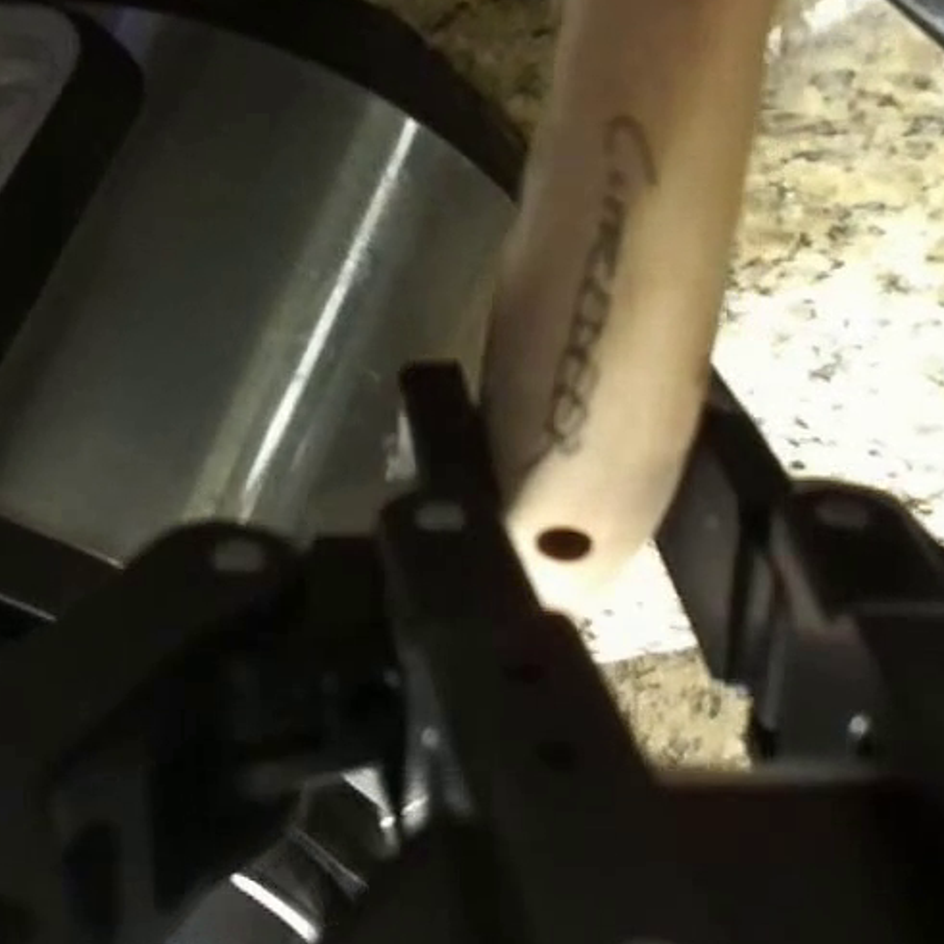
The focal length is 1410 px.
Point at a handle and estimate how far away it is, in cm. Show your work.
Pixel: (602, 327)
Edge pixels: (550, 94), (752, 133)
Size in the image = √((752 - 550)² + (133 - 94)²) = 206 px
Actual size ≈ 2.1 cm
Distance = focal length · actual size / size in the image = 1410 · 2.1 / 206 = 14.4 cm
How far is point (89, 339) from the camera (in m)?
0.293
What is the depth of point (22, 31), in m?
0.329
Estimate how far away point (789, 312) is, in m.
0.421
